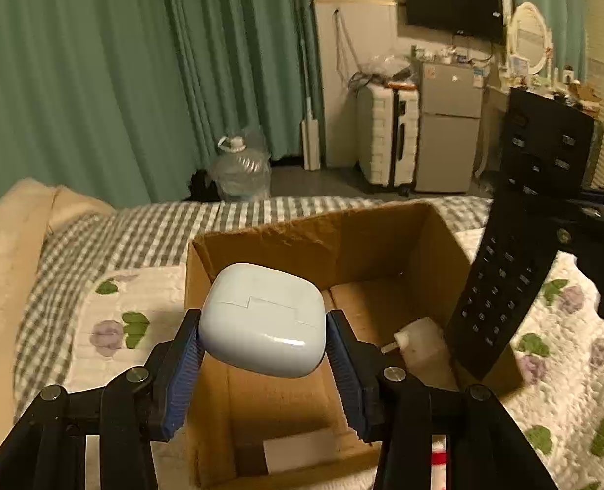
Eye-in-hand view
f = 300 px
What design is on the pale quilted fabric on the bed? It has purple flowers with green leaves.
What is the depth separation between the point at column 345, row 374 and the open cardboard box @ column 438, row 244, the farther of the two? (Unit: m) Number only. 0.168
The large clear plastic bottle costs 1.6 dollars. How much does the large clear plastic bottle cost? 1.6 dollars
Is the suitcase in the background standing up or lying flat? The suitcase is standing upright.
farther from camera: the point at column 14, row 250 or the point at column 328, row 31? point at column 328, row 31
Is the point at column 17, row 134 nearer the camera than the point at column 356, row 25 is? yes
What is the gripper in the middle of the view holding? A small, glossy white rounded case
